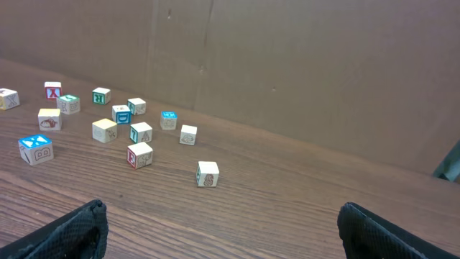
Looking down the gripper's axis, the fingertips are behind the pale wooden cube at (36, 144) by 8.6in.
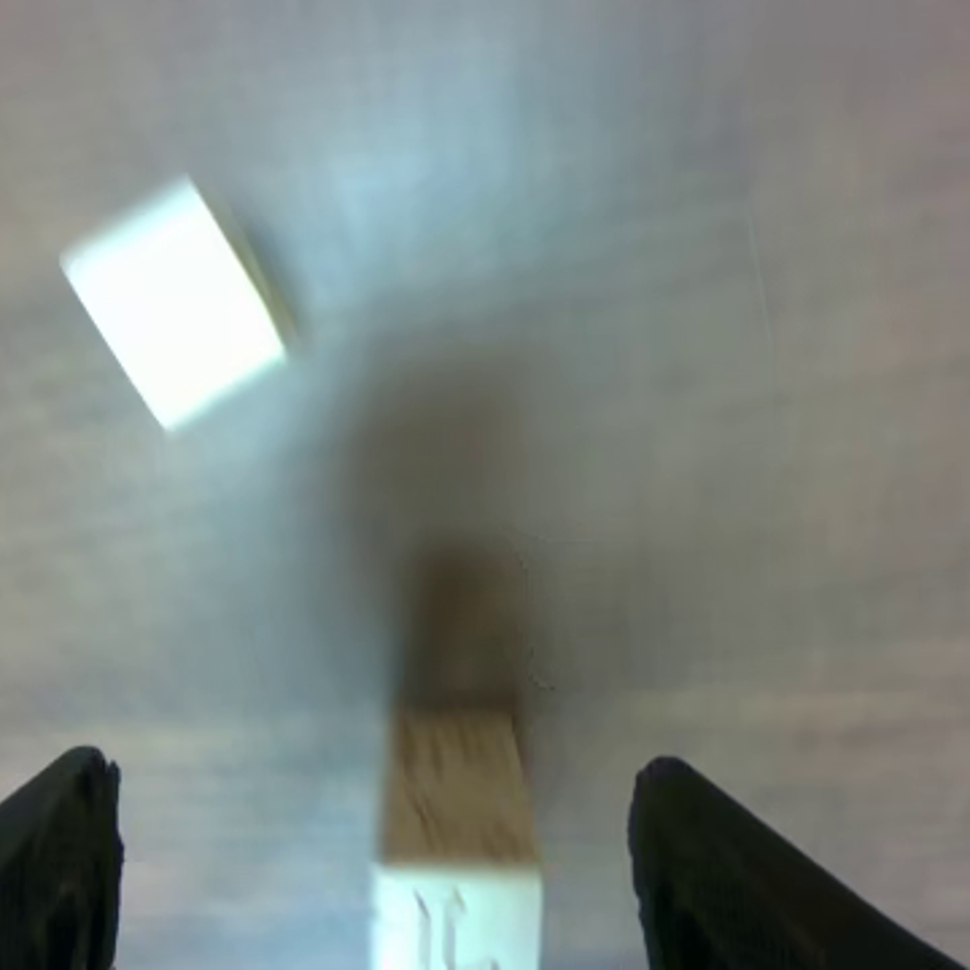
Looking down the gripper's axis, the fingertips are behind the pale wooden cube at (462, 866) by 1.8in.
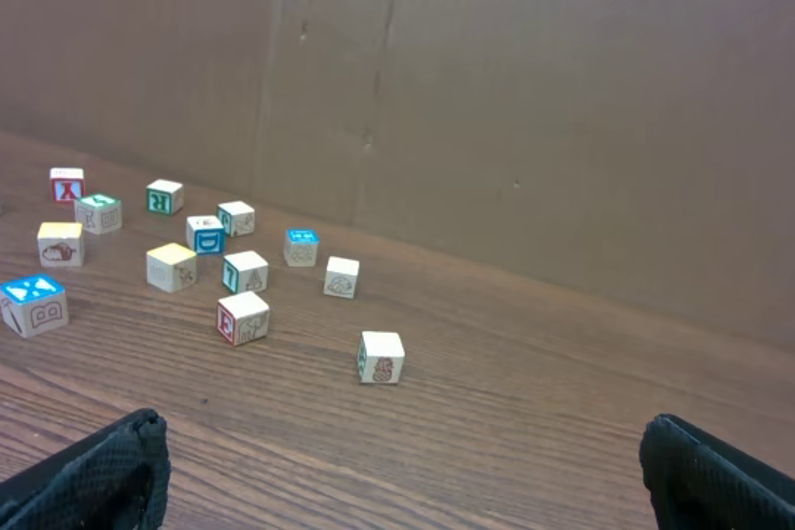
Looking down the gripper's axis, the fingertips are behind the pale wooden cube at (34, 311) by 8.5in.
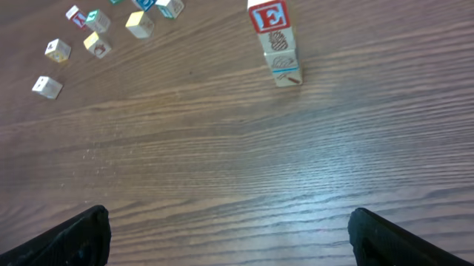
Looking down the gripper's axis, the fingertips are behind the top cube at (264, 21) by 5.7in.
